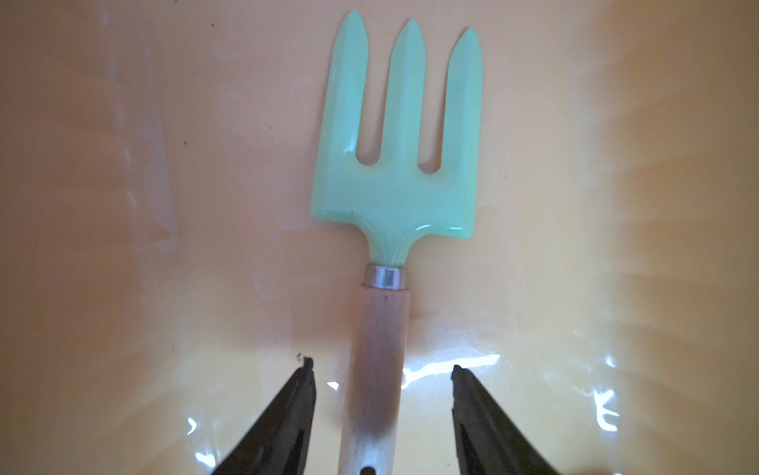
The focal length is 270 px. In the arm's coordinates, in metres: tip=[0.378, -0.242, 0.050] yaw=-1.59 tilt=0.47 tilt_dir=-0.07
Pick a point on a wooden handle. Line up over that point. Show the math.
Wooden handle: pixel (367, 442)
Where the gripper would land: (380, 377)
Gap right in the image ≈ -0.005 m
Gap up in the image ≈ -0.020 m
Image right, in the arm's axes = (cos(yaw), sin(yaw)) = (cos(-1.59), sin(-1.59)) = (-0.019, -1.000)
Image up, in the arm's axes = (-sin(yaw), cos(yaw)) = (1.000, -0.019)
Move = gap right * image right + gap up * image up = -0.005 * (-0.019, -1.000) + (-0.020) * (1.000, -0.019) = (-0.020, 0.005) m
Target = tip + move = (0.378, -0.242) + (-0.020, 0.005) = (0.358, -0.237) m
Length of the move = sqrt((-0.020)^2 + 0.005^2) = 0.021 m
Lined up before the move (within 0.02 m)? 0.021 >= 0.02, so no
